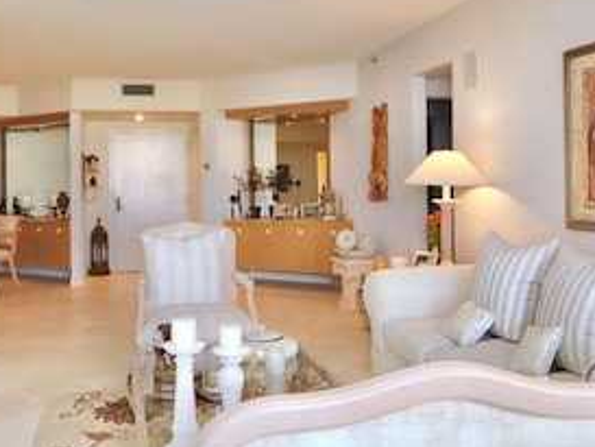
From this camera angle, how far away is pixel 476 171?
4731 millimetres

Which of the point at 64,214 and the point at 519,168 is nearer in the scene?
the point at 519,168

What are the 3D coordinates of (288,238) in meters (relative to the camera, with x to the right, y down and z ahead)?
(-0.11, 0.17, 7.99)

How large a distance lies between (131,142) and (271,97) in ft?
7.82

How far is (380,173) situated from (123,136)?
407 cm

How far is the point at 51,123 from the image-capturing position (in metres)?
8.82

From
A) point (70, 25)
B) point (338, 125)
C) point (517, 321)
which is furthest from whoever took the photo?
point (338, 125)

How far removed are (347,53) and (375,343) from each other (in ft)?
13.0

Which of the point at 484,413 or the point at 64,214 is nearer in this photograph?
the point at 484,413

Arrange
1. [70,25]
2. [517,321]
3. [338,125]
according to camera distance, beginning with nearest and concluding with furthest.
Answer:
[517,321], [70,25], [338,125]

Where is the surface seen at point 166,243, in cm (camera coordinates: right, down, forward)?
(-82, 12, 422)

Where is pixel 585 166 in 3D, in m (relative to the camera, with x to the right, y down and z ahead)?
(1.56, -0.31, 3.71)

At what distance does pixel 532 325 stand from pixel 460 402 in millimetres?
2055

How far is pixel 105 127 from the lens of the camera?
9.03 metres

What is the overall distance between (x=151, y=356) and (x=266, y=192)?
5.64 m

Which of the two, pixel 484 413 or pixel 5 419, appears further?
pixel 5 419

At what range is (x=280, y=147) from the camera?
9068mm

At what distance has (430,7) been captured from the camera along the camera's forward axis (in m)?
5.07

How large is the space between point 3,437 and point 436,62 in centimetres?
407

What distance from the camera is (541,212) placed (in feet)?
13.6

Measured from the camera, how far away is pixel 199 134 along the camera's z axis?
8.75 meters

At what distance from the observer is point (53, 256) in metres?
8.76

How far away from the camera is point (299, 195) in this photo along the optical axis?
9.07m
